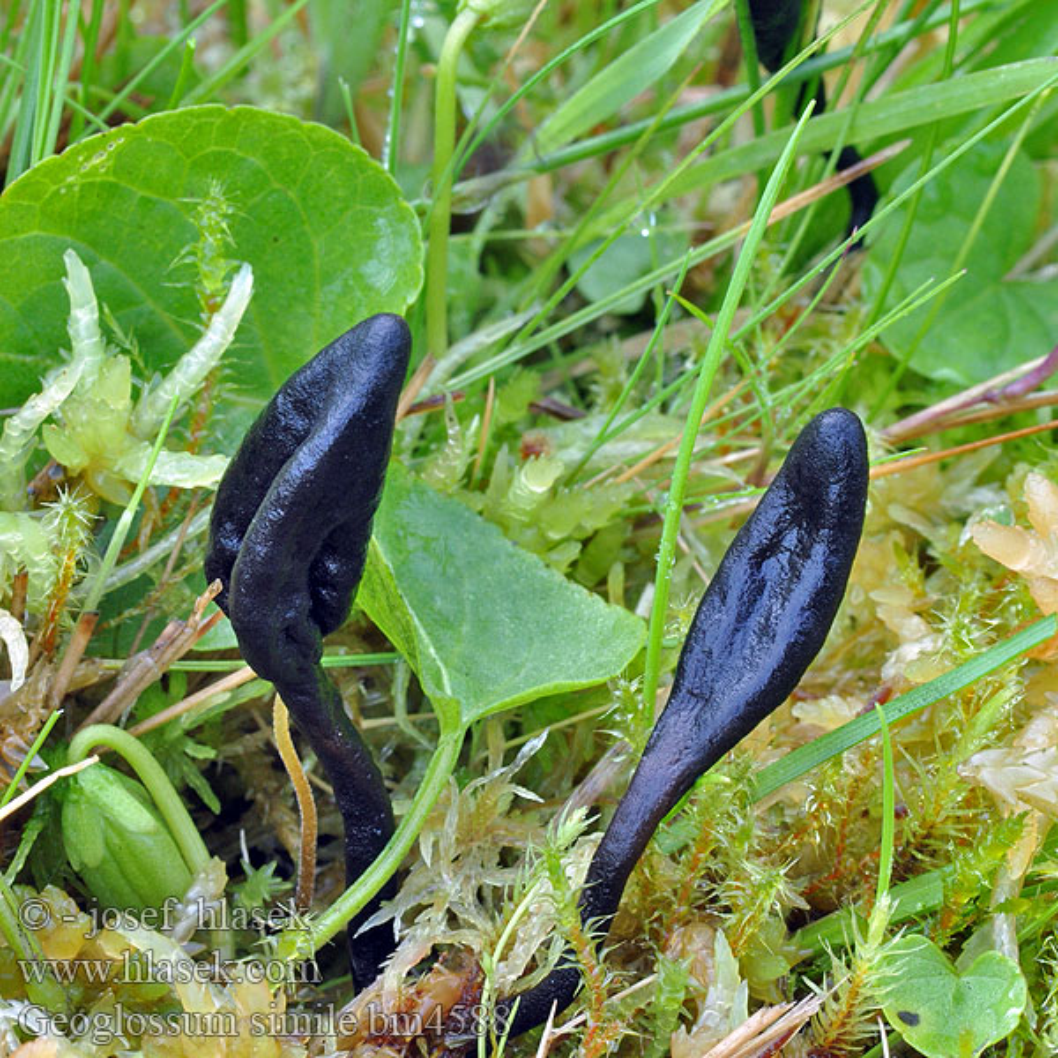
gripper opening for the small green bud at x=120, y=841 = 0.3 in
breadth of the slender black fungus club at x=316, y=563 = 0.4 in
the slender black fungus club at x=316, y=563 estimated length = 1.7 in
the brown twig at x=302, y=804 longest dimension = 0.6 in
